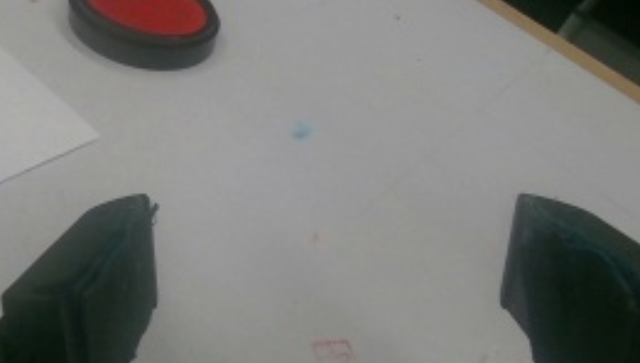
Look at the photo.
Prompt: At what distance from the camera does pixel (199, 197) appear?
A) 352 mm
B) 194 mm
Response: B

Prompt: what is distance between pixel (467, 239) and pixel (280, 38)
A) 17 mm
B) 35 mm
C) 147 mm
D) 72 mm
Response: C

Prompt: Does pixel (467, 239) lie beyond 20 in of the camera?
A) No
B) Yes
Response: A

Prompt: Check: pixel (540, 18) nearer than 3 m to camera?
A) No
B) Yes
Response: B

